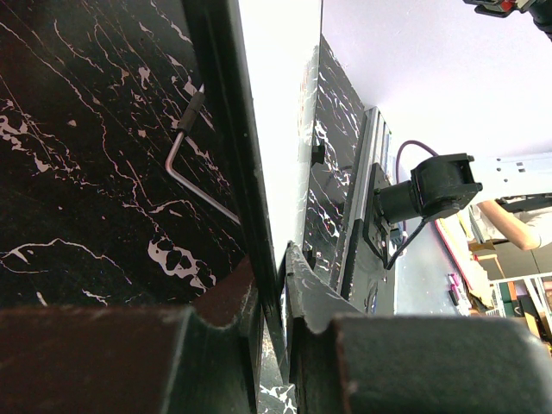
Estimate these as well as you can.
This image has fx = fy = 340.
> Calculate the distance from point x=298, y=284 to point x=69, y=216.
Options: 8.8 centimetres | 4.8 centimetres | 15.9 centimetres
15.9 centimetres
> Calculate the distance from point x=504, y=180 to point x=452, y=33.
Options: 33.8 centimetres | 65.9 centimetres
33.8 centimetres
> Calculate the distance from point x=402, y=219 to point x=33, y=245.
Options: 51.1 centimetres | 82.7 centimetres
51.1 centimetres
